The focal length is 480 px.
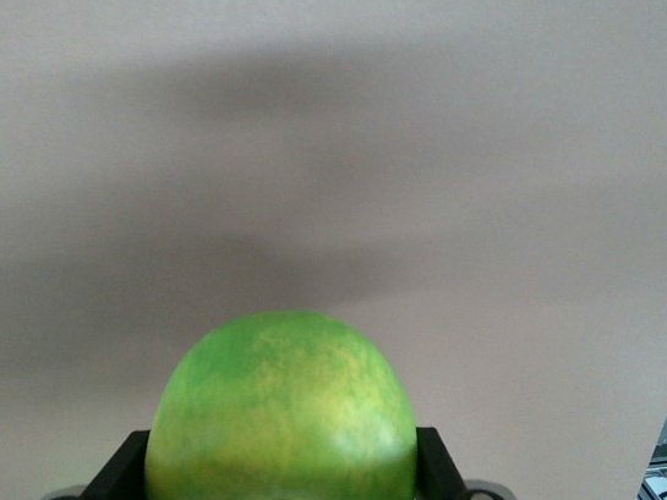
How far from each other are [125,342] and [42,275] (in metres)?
0.07

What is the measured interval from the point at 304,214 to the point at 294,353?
0.517 feet

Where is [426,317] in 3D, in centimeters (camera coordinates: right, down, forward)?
(6.1, 4.5, 31.4)

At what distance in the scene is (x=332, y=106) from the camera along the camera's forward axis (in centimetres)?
24.7

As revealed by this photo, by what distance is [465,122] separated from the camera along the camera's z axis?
0.26 metres

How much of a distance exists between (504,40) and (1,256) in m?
0.30

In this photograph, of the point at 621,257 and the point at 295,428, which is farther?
the point at 621,257

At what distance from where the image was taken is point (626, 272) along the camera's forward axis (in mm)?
310

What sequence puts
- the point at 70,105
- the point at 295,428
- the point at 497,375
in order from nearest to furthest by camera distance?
the point at 295,428 → the point at 70,105 → the point at 497,375

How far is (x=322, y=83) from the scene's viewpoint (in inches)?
9.50

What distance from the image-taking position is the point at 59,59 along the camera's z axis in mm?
225

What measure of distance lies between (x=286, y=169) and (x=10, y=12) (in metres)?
0.15

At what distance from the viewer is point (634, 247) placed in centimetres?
30.2

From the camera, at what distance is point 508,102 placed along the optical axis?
0.832ft

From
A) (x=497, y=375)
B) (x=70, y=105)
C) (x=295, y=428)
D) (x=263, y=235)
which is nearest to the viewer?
(x=295, y=428)

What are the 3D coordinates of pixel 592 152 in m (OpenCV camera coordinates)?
(0.145, -0.054, 0.270)

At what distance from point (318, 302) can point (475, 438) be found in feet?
0.60

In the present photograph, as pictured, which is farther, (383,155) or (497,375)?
(497,375)

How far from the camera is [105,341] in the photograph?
0.30 meters

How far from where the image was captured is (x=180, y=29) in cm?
22.4

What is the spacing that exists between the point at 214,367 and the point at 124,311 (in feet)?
0.65

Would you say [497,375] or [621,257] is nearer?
[621,257]

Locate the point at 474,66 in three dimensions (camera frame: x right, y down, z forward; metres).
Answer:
(0.071, -0.092, 0.244)
